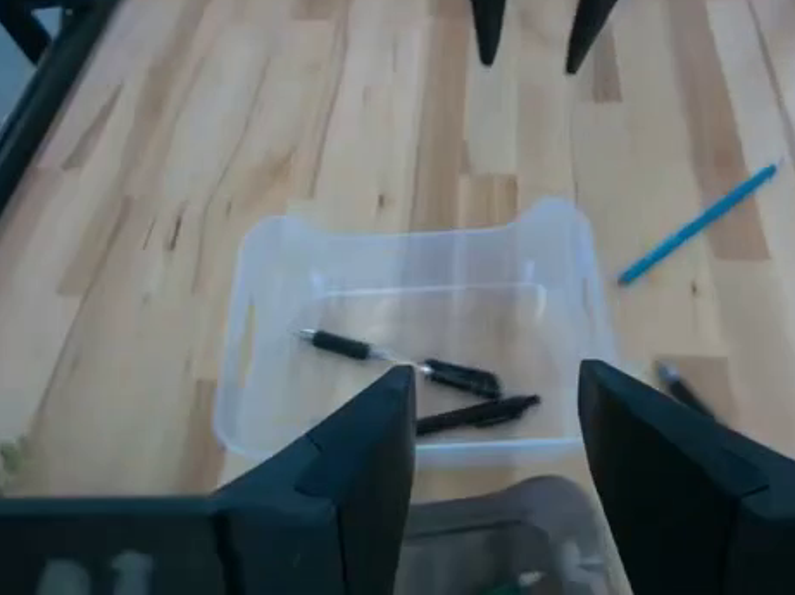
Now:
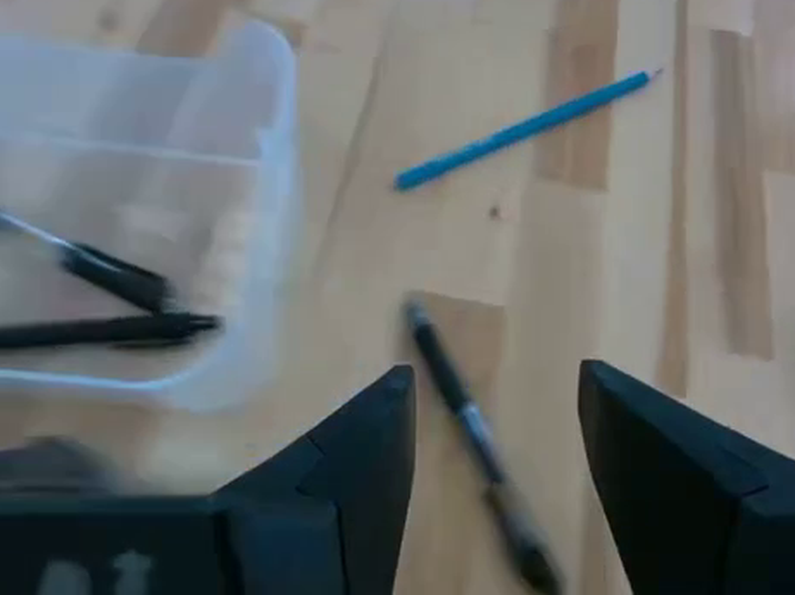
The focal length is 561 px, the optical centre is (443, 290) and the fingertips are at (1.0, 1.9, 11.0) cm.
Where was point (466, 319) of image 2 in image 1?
[701, 371]
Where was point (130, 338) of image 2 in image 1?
[486, 418]
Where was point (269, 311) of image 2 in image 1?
[575, 384]
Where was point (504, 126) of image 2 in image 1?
[683, 225]
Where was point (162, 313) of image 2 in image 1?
[501, 398]
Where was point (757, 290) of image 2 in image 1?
out of view
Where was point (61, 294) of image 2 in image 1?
[426, 395]
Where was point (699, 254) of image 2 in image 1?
out of view
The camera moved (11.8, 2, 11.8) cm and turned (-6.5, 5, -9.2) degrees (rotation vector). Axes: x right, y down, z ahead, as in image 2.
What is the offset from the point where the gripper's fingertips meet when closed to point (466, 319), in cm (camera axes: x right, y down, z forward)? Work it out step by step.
Match in image 1: (701, 371)
Lens distortion: small
With the camera's turn undone = (701, 371) rotated by (6.5, -5, 9.2) degrees = (631, 340)
Disparity in x = 631 − 466 = 165 px
Pixels from centre = 631 − 443 = 188 px
Depth = (focal length × move right − pixels from centre × move ahead) / disparity = (561 × 11.8 − 188 × 11.8) / 165 = (6619.8 − 2218.4) / 165 = 4401.4 / 165 = 26.7 cm
Right of the camera = (x − centre x) × depth / focal length = (466 − 443) × 26.7 / 561 = 1.1 cm
Down from the camera = (y − centre y) × depth / focal length = (319 − 290) × 26.7 / 561 = 1.4 cm
Offset = (right, down, depth) − fingertips = (1.1, 1.4, 26.7) − (1.0, 1.9, 11.0) = (0.1, -0.5, 15.7) cm
Would closing now pinch that exact spot? no
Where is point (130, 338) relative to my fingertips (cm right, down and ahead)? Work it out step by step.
Match in image 1: (486, 418)
Lens distortion: small
With the camera's turn undone = (486, 418) rotated by (6.5, -5, 9.2) degrees = (421, 354)
Disparity in x = 421 − 130 = 291 px
Pixels from centre = 421 − 443 = -22 px
Depth = (focal length × move right − pixels from centre × move ahead) / disparity = (561 × 11.8 − (-22) × 11.8) / 291 = (6619.8 − (-259.6)) / 291 = 6879.4 / 291 = 23.6 cm
Right of the camera ≈ -13.3 cm
Down from the camera ≈ 2.1 cm
Offset = (right, down, depth) − fingertips = (-13.3, 2.1, 23.6) − (1.0, 1.9, 11.0) = (-14.3, 0.2, 12.6) cm
Would closing now pinch that exact spot? no
